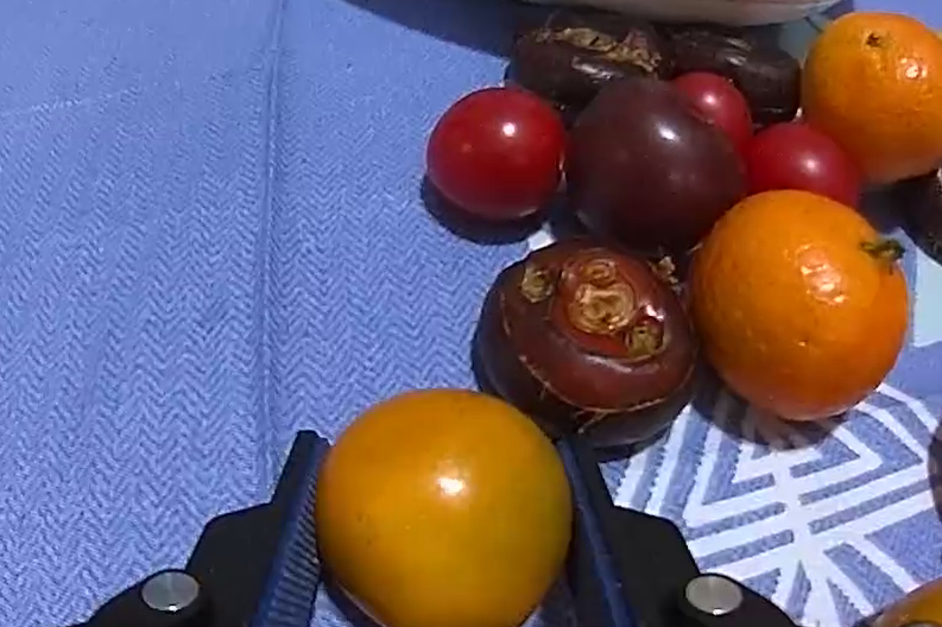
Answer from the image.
if the fingers only open to 19 mm, is the smooth orange fruit at 440,494 too wide for them?
A) Yes B) No
=> A)
Is the cherry tomato at 493,162 narrow enough for a parallel gripper with a 46 mm stroke?
A) No B) Yes
=> B)
The smooth orange fruit at 440,494 stays put while the cherry tomato at 493,162 is moved to it. Is that move closer to the camera or farther from the camera?
A) farther B) closer
=> B)
